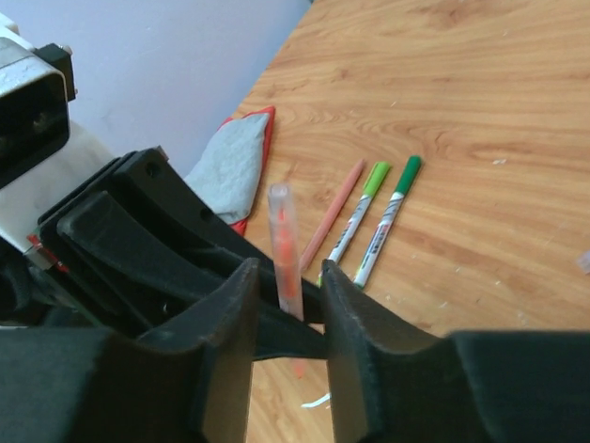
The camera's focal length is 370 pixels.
What distance is the spot at column 315, row 309 from the camera at in cm? Digits only.
Answer:
17.1
Is the spot at column 479, row 220 or is the spot at column 203, row 285 the farther one from the camera?
Answer:
spot at column 479, row 220
Would you say the spot at column 296, row 158 lies more than 99 centimetres from where the camera is? (Y/N)
Answer:
N.
Where along the depth axis is the spot at column 417, row 265, counting from the camera in cm? Digits only.
Answer:
29.7
